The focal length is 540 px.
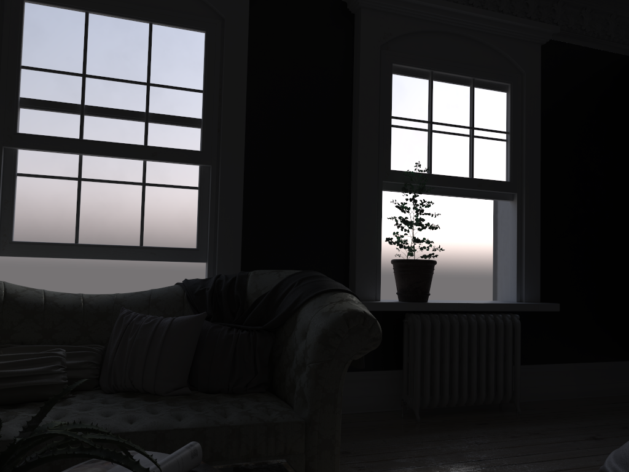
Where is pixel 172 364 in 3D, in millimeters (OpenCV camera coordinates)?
(-760, 629, 2909)

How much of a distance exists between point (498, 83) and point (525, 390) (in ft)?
9.24

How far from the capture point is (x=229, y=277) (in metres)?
3.52

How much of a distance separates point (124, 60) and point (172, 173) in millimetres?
856

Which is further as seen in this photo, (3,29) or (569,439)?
(569,439)

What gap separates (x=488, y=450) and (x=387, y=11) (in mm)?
3473

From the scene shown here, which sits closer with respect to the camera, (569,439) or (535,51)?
(569,439)

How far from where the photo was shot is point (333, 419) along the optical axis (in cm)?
261

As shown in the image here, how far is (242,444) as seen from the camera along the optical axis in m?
2.46

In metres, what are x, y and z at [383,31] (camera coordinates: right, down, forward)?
(0.57, -1.79, 4.53)

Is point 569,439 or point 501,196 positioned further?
point 501,196

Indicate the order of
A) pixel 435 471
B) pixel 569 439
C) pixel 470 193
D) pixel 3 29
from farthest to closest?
pixel 470 193
pixel 569 439
pixel 3 29
pixel 435 471

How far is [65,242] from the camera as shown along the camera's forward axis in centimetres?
375

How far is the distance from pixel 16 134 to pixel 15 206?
476 mm

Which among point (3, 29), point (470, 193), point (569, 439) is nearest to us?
point (3, 29)

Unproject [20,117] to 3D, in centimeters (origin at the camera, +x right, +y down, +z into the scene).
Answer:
(-196, -87, 364)

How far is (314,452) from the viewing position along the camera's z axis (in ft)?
8.46

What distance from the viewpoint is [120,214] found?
12.7 ft

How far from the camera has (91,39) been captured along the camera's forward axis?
381 centimetres

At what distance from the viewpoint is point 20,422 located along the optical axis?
2327mm

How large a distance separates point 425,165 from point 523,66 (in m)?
1.41

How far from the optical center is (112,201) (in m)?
3.86

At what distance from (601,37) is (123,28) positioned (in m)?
4.57
